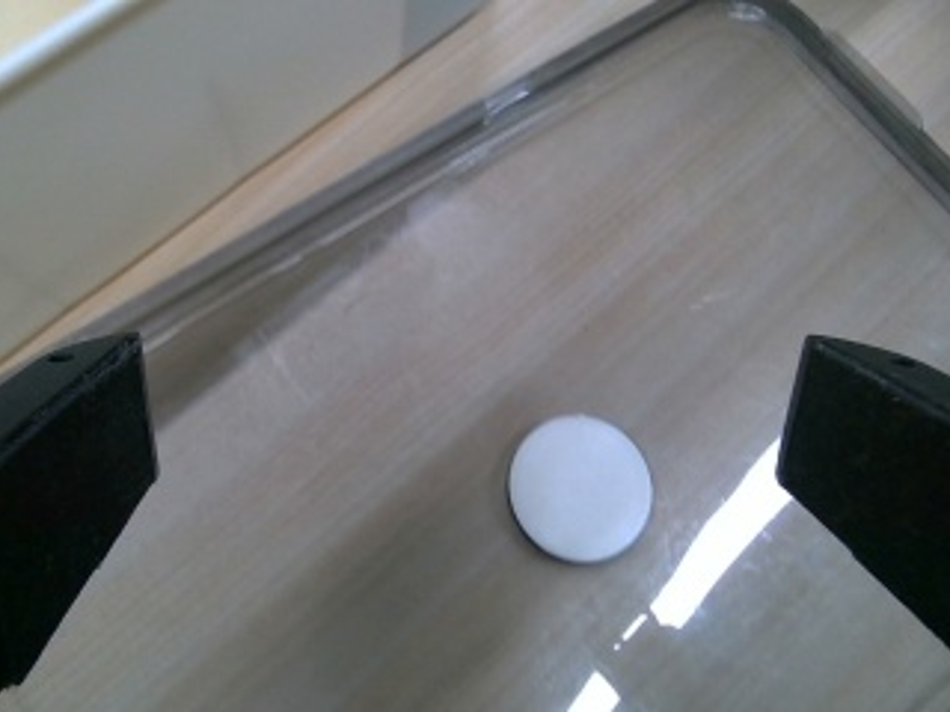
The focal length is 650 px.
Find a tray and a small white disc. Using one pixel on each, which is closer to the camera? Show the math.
Tray: pixel (690, 203), depth ≈ 18.6 cm
Small white disc: pixel (580, 485), depth ≈ 15.8 cm
Compare the depths: 15.8 < 18.6
Closer to the camera: small white disc
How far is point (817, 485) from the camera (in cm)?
8.1
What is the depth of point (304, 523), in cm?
15.8
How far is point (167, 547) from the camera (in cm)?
15.6
